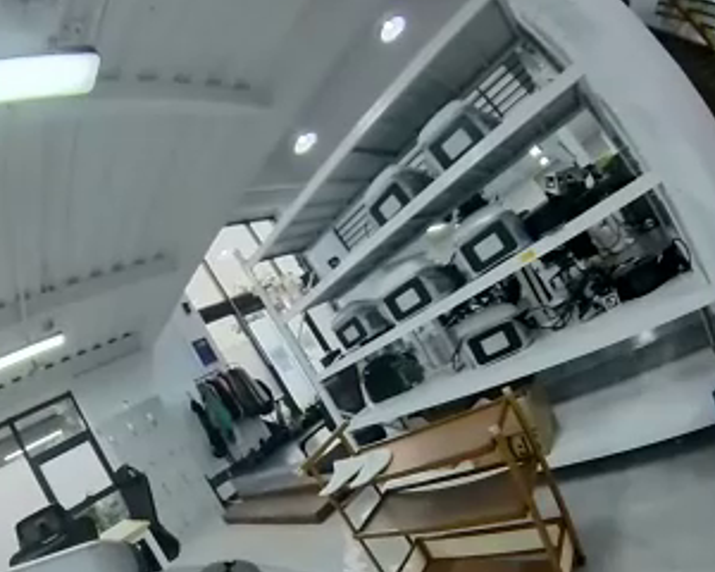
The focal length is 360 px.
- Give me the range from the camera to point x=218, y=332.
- 5.79 meters.
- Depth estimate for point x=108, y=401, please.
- 3.71 meters.
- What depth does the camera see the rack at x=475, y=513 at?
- 0.97 meters.
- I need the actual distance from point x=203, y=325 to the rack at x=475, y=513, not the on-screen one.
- 5.29 meters.
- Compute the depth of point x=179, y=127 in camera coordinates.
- 2.26 meters.
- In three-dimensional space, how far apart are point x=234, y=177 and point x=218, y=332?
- 3.61 meters.
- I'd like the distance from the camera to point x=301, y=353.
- 2.22 meters.
